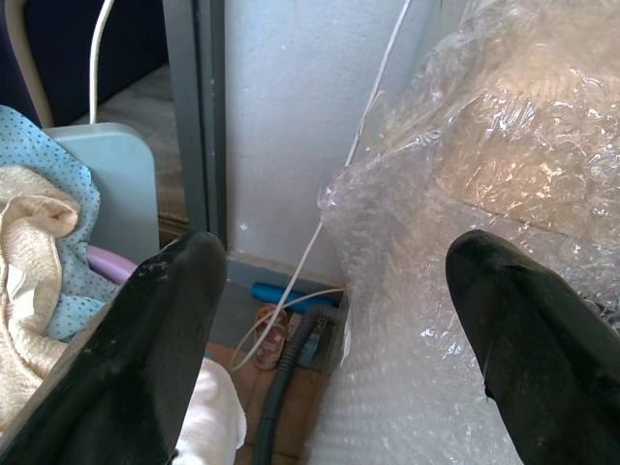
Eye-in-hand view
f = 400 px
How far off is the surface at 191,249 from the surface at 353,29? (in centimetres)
63.5 cm
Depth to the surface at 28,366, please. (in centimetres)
23.3 cm
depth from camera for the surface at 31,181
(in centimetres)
33.5 cm
